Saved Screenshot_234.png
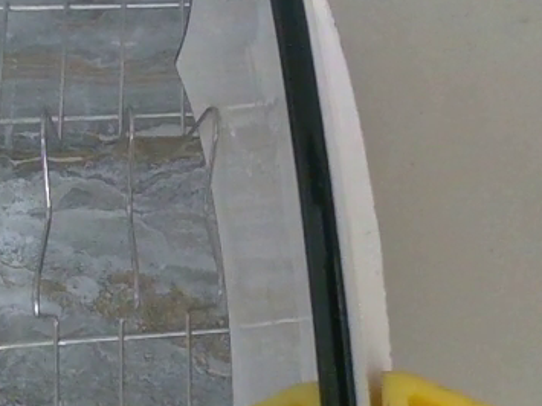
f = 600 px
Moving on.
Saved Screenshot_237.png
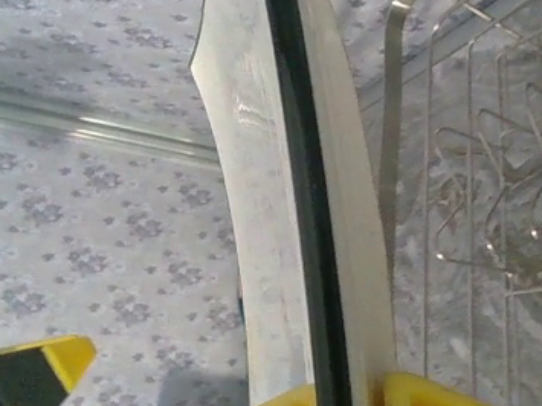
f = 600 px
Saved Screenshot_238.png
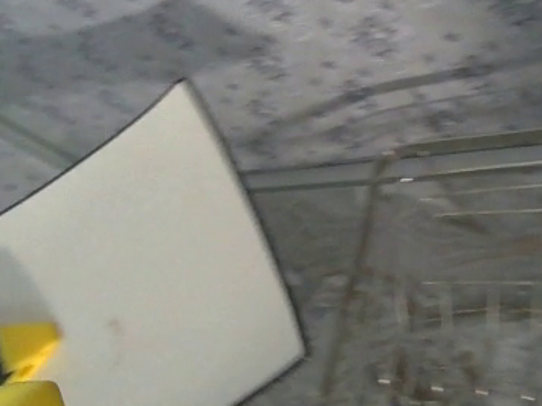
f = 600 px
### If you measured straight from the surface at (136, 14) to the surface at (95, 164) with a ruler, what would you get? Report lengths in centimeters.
15.2

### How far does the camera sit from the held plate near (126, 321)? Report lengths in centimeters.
42.4

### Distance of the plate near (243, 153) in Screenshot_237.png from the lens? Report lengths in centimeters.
22.4

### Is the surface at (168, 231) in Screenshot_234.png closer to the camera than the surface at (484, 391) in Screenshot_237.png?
Yes.

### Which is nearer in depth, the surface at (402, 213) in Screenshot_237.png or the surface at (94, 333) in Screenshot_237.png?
surface at (402, 213) in Screenshot_237.png

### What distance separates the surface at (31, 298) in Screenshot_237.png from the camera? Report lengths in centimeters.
79.4

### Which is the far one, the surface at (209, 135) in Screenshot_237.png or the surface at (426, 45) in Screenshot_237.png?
surface at (209, 135) in Screenshot_237.png

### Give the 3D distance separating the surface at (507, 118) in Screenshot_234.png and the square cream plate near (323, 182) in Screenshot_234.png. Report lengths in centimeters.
11.4

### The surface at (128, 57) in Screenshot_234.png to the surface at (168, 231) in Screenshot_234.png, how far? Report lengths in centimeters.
10.1

